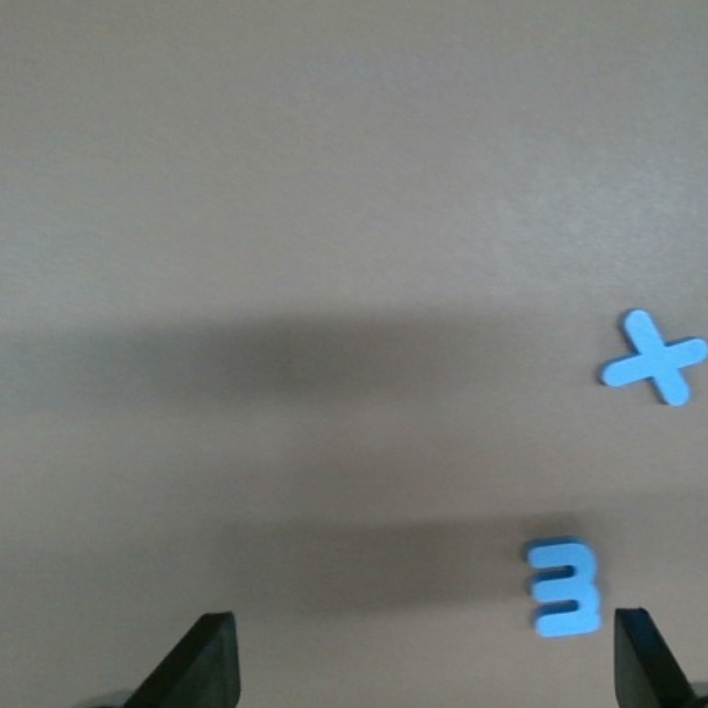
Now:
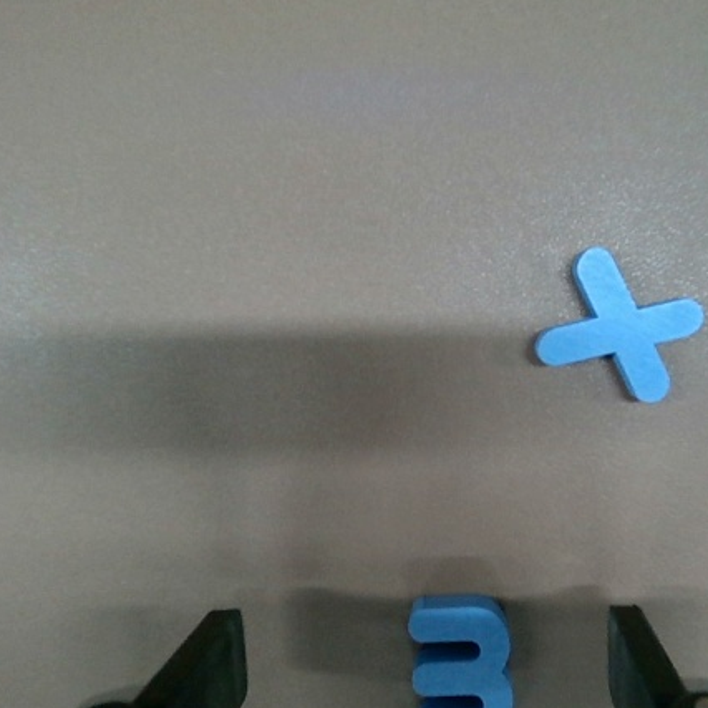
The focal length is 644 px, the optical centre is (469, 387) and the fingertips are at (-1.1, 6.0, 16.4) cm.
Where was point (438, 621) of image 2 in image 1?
[547, 554]
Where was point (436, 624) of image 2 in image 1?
[546, 556]
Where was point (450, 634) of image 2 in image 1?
[556, 561]
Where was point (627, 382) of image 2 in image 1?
[661, 393]
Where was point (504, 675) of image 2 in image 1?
[593, 584]
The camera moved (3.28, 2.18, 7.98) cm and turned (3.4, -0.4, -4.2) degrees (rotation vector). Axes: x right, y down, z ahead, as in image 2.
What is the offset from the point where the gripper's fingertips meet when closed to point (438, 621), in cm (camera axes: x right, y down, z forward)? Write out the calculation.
Same point in image 1: (547, 554)
Lens distortion: small
With the camera's turn undone = (547, 554) rotated by (-3.4, 0.4, 4.2) degrees = (539, 601)
Disparity in x = 539 - 438 = 101 px
Pixels from centre = 539 - 469 = 70 px
Depth = (focal length * move right - pixels from centre * move ahead) / disparity = (644 * 3.28 - 70 * 7.98) / 101 = (2112.32 - 558.6) / 101 = 1553.72 / 101 = 15.4 cm
Right of the camera = (x - centre x) * depth / focal length = (438 - 469) * 15.4 / 644 = -0.7 cm
Down from the camera = (y - centre y) * depth / focal length = (621 - 387) * 15.4 / 644 = 5.6 cm
Offset = (right, down, depth) - fingertips = (-0.7, 5.6, 15.4) - (-1.1, 6.0, 16.4) = (0.4, -0.4, -1.0) cm
Between the fingers? yes
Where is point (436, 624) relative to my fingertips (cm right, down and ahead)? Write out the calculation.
Same point in image 1: (546, 556)
Lens distortion: small
With the camera's turn undone = (546, 556) rotated by (-3.4, 0.4, 4.2) degrees = (538, 603)
Disparity in x = 538 - 436 = 102 px
Pixels from centre = 538 - 469 = 69 px
Depth = (focal length * move right - pixels from centre * move ahead) / disparity = (644 * 3.28 - 69 * 7.98) / 102 = (2112.32 - 550.62) / 102 = 1561.7 / 102 = 15.3 cm
Right of the camera = (x - centre x) * depth / focal length = (436 - 469) * 15.3 / 644 = -0.8 cm
Down from the camera = (y - centre y) * depth / focal length = (624 - 387) * 15.3 / 644 = 5.6 cm
Offset = (right, down, depth) - fingertips = (-0.8, 5.6, 15.3) - (-1.1, 6.0, 16.4) = (0.3, -0.4, -1.1) cm
Between the fingers? yes
